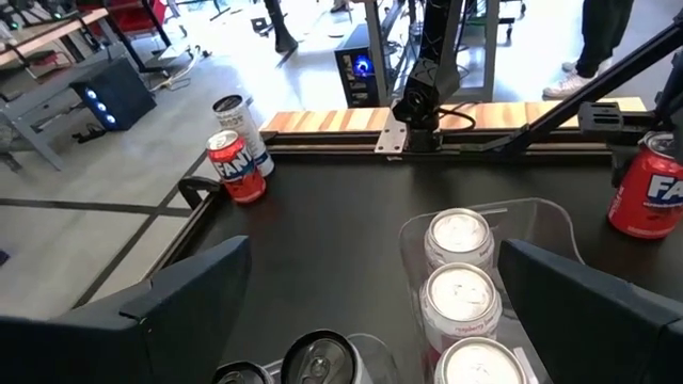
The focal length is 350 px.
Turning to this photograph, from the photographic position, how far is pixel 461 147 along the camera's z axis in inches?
24.48

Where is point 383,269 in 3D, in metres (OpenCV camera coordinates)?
(0.055, 0.104, 0.490)

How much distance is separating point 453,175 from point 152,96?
3.58 meters

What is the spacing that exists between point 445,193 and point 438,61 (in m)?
0.21

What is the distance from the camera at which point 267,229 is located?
0.59 meters

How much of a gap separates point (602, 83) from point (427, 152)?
0.27 metres

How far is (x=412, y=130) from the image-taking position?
599 mm

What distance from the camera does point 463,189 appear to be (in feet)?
1.87

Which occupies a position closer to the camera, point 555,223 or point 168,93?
point 555,223

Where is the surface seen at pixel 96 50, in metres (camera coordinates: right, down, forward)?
(-2.241, -1.315, 3.081)

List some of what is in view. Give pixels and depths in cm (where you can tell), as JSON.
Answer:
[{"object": "clear tub", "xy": [534, 229]}, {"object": "white can", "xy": [252, 132], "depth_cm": 61.6}]

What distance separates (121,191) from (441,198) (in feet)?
7.97

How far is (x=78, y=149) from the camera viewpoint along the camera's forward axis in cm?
293.9

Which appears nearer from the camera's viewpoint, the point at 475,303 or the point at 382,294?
the point at 475,303

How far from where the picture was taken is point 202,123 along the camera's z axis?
2893mm

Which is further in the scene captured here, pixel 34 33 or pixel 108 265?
pixel 34 33

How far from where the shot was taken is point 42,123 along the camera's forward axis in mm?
2737

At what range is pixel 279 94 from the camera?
2926 millimetres
